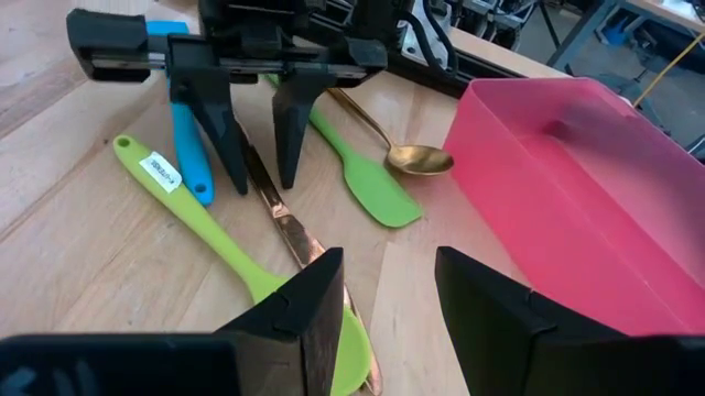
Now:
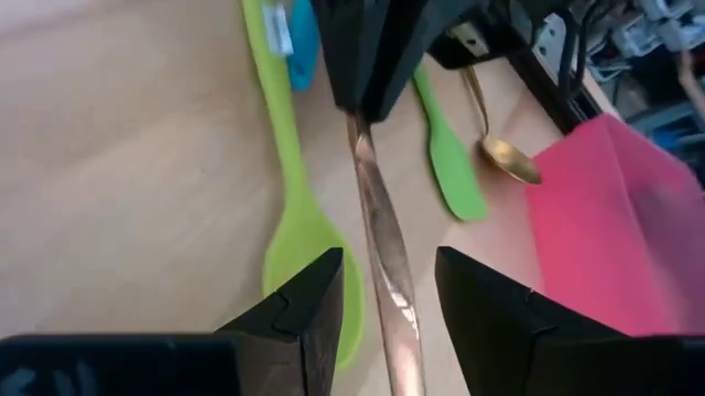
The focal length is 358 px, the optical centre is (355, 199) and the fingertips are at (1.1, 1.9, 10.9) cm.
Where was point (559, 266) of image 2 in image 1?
[510, 228]
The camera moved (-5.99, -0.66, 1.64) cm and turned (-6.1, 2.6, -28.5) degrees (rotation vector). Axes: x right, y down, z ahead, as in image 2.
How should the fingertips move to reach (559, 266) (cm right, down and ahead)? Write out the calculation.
Same point in image 1: (510, 228)
Lens distortion: small
Corrected for the turn = (510, 228) rotated by (6.1, -2.6, 28.5) degrees = (467, 256)
Shift in x = 467 - 559 = -92 px
Pixels from centre = 467 - 355 = 112 px
Depth = (focal length × move right - pixels from centre × move ahead) / shift = (358 × (-5.99) - 112 × 1.64) / (-92) = (-2144.42 - 183.68) / (-92) = -2328.1 / (-92) = 25.3 cm
Right of the camera ≈ 14.6 cm
Down from the camera ≈ 4.8 cm
Offset = (right, down, depth) - fingertips = (14.6, 4.8, 25.3) - (1.1, 1.9, 10.9) = (13.5, 2.9, 14.4) cm
If I closed now, would that point be between the fingertips? no
